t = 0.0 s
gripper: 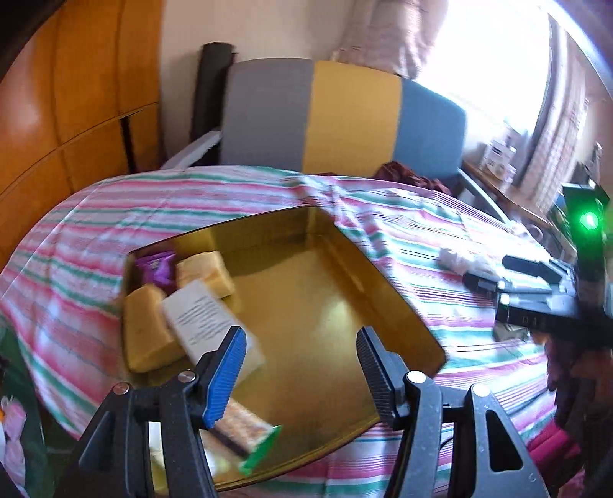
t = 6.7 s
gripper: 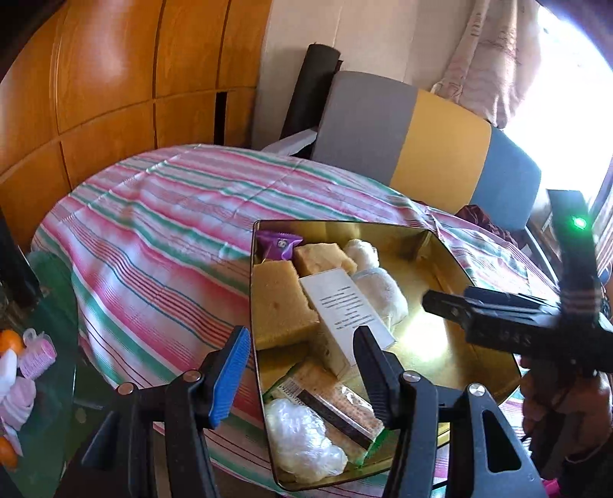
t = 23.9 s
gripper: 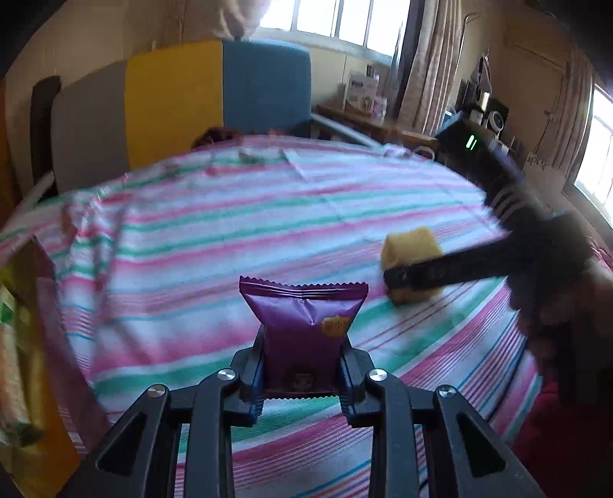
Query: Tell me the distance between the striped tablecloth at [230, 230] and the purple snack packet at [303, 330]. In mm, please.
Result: 186 mm
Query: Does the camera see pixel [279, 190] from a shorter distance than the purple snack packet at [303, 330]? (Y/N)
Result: N
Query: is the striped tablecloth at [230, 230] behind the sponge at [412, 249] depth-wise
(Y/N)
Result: Y
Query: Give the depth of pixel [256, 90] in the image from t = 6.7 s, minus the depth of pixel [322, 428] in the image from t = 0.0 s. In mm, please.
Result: 922 mm
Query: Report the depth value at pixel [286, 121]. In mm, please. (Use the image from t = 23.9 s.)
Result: 823 mm
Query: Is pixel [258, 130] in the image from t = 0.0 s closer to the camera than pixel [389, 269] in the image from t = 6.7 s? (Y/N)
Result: N
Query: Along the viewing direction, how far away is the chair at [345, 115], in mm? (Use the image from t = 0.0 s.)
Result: 808 mm
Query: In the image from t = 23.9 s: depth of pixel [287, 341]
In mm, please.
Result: 88 mm
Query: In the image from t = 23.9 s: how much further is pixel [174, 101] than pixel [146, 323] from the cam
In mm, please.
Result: 443 mm
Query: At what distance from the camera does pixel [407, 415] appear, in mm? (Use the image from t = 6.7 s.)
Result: 58 mm
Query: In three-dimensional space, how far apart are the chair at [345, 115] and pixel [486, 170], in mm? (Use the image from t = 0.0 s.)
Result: 888 mm
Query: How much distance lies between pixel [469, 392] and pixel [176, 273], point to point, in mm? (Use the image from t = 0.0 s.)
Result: 295 mm
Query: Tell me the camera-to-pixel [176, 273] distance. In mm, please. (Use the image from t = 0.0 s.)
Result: 260 mm
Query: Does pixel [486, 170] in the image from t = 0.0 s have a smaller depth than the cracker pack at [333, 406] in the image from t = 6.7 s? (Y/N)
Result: N
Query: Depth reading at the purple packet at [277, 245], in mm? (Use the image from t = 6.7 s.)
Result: 269 mm
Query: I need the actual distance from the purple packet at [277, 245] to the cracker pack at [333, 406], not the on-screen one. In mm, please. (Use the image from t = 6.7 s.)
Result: 180 mm
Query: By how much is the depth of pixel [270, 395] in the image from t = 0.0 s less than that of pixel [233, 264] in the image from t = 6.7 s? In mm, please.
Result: 95 mm
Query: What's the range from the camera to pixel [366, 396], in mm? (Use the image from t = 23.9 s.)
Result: 69 mm
